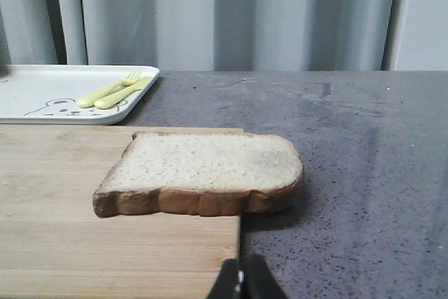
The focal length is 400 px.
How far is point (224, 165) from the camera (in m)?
0.291
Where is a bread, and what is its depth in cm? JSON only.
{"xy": [203, 173], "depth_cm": 27.9}
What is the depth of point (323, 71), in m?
0.715
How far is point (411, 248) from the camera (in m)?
0.256
